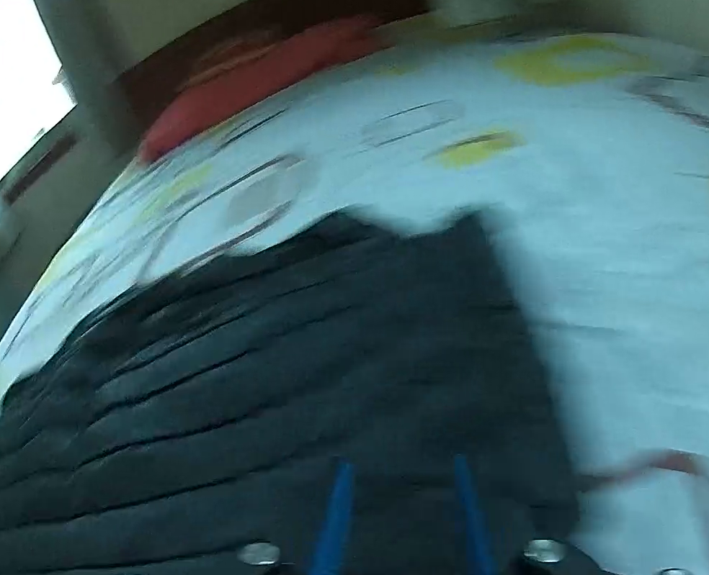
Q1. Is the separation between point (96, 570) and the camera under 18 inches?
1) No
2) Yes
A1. 2)

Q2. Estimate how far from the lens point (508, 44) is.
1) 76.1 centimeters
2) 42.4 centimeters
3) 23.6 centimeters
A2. 1)

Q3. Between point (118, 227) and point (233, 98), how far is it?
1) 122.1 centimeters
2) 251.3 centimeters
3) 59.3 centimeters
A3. 3)

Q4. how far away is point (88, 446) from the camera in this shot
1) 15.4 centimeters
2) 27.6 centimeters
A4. 2)

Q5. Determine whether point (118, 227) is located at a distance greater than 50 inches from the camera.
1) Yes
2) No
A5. 2)

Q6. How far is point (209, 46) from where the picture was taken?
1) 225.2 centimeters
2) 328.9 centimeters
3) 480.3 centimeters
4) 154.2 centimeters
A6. 4)

